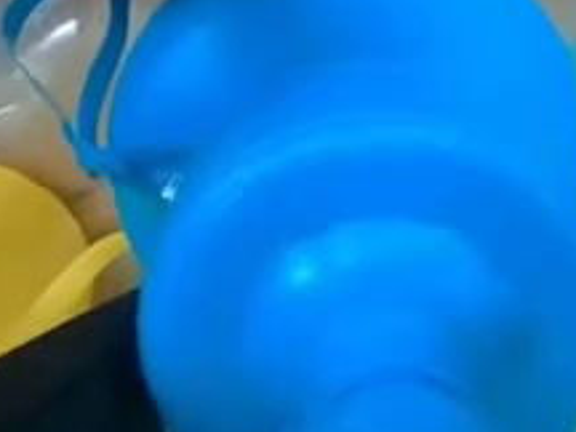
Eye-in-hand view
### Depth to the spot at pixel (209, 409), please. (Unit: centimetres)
9 cm

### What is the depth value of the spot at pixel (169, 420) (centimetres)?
9 cm

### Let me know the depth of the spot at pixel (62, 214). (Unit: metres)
0.26 m

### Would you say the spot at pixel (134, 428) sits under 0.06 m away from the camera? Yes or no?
no

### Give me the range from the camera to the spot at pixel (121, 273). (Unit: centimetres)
25 cm

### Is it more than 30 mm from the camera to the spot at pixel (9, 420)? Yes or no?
yes

